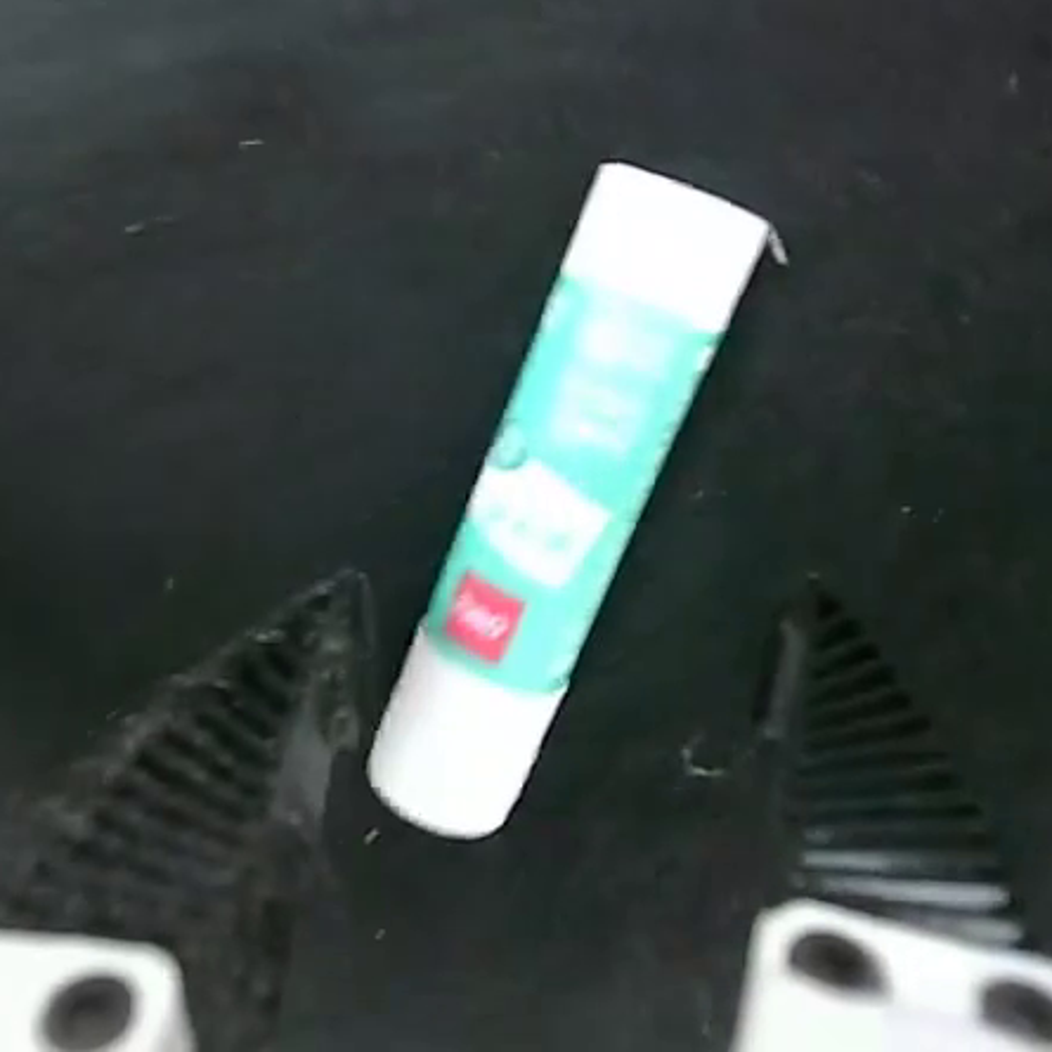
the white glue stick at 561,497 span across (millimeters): 20
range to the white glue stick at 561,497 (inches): 5.0
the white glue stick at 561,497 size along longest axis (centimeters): 8.7
